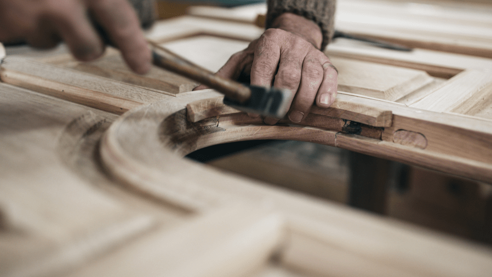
Give me the range from the camera to the wooden chisel handle at pixel (189, 70). (Unit: metres) Leave out the unit.
Answer:
0.528
How far from the camera would you say the chisel at pixel (222, 85) is? (Unit: metres) Leave out the unit.
Answer:
0.551
